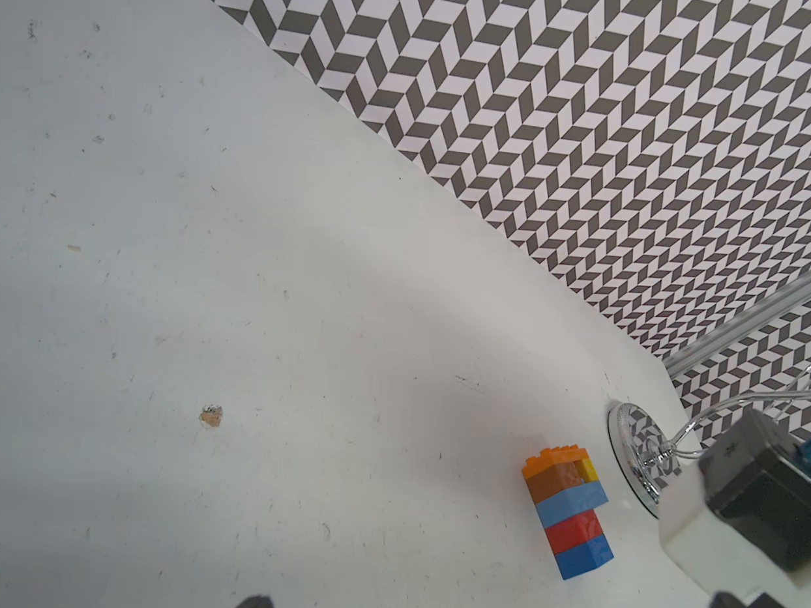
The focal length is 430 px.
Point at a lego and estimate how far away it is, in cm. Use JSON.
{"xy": [587, 557], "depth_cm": 33.3}
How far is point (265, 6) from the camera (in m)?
0.404
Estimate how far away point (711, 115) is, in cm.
55.9
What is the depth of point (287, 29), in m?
0.420
